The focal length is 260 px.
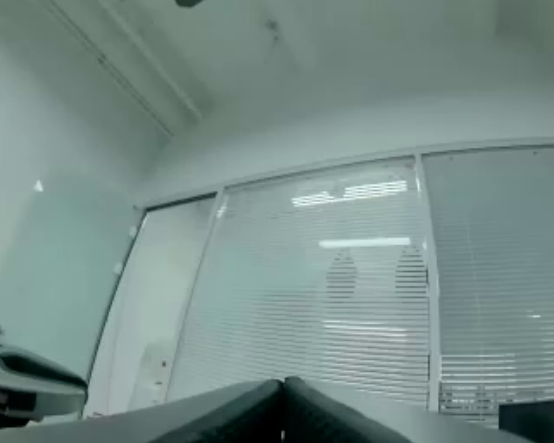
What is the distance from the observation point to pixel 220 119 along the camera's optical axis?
8.544 ft

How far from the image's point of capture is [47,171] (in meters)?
1.751

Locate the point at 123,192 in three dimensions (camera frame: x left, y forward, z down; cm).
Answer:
(150.0, 235.8, -30.8)

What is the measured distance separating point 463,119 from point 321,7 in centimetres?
153.0

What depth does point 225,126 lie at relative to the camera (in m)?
2.461

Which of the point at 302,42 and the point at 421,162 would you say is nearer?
the point at 421,162

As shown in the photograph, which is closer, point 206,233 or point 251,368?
point 251,368

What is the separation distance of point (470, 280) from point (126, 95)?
3.341 m

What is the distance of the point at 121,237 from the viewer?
2246mm

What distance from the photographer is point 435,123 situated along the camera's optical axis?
1403mm

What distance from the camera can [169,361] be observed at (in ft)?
4.516

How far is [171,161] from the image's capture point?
260.5cm

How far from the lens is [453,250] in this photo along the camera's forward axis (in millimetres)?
1022

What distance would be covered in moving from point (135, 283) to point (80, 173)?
1108 millimetres

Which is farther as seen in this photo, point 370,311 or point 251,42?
point 251,42

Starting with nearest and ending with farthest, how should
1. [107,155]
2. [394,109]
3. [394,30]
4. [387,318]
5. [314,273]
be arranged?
[387,318] → [314,273] → [394,109] → [394,30] → [107,155]

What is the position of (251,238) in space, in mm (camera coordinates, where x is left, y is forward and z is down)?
(159, 1594, 105)

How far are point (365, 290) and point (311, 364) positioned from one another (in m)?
0.413

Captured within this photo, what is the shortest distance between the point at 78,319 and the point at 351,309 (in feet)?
6.867

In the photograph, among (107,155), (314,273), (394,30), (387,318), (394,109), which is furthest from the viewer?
(107,155)

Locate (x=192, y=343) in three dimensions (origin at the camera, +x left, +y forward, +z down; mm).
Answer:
(494, 1372, 703)

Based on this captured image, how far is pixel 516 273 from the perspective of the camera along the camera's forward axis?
0.842 metres

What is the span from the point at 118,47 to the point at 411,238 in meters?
3.219
